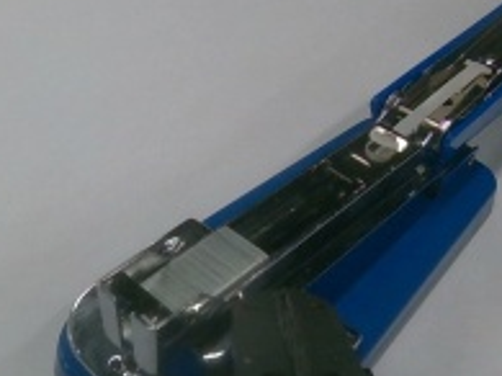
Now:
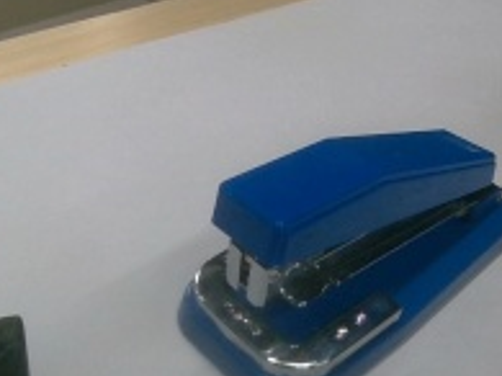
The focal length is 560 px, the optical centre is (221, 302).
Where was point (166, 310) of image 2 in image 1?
[37, 358]
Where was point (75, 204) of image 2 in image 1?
out of view
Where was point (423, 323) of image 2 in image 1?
[386, 341]
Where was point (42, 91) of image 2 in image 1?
out of view
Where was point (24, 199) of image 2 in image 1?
out of view
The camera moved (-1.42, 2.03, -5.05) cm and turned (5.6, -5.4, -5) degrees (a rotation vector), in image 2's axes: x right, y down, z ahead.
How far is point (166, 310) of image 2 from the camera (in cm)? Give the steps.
Match in image 1: (37, 358)
Lens distortion: small
Without the rotation = (37, 358) rotated by (-5.6, 5.4, 5) degrees = (85, 398)
Shift in y = 398 − 310 = 88 px
Pixels from centre = 398 − 302 = 96 px
Depth = (focal length × move down − pixels from centre × move ahead) / shift = (560 × 2.03 − 96 × (-5.05)) / 88 = (1136.8 − (-484.8)) / 88 = 1621.6 / 88 = 18.4 cm
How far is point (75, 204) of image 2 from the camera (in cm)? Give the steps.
Match in image 1: out of view, so can't triangulate
Depth ≈ 21.9 cm
